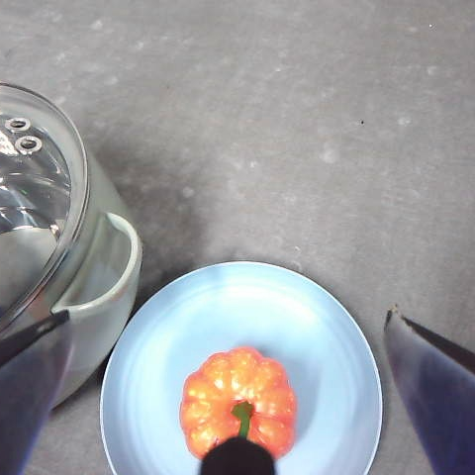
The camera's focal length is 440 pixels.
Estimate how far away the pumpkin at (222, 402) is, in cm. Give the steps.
Actual size: about 7.4 cm
Edge pixels: (181, 403), (296, 401)
Size in the image = sqrt((296 - 181)^2 + (403 - 401)^2) = 115 px
Distance from the camera = focal length * actual size / size in the image = 440 * 7.4 / 115 = 28.3 cm
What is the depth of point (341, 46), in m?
0.523
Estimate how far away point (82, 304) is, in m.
0.272
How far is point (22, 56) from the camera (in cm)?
57.2
